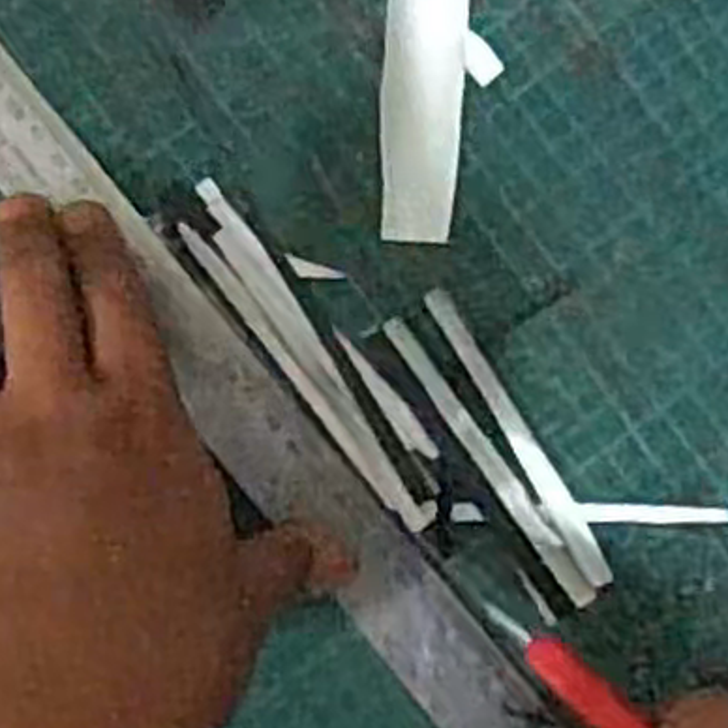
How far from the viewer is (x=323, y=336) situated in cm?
40.7

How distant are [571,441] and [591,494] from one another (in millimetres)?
17

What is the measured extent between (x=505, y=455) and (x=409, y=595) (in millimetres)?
50

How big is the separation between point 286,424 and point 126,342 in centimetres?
6.8

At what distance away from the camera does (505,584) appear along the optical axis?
0.420 metres

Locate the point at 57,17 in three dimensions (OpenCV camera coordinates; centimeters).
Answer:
(-9.1, -10.2, 38.9)

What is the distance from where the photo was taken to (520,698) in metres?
0.424

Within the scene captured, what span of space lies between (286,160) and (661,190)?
0.113 meters

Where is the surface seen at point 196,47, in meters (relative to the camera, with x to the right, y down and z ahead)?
(-0.050, -0.093, 0.394)

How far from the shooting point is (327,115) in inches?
15.75

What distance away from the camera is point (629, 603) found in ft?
1.391

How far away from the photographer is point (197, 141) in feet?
1.300

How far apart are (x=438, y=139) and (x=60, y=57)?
11.5 centimetres

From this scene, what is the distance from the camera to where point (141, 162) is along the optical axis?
39.5cm

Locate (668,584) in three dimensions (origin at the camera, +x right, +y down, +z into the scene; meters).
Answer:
(0.089, 0.063, 0.425)

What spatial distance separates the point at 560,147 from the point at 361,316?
0.257 ft

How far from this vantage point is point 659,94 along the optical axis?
0.409 metres

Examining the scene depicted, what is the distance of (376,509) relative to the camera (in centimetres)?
41.3
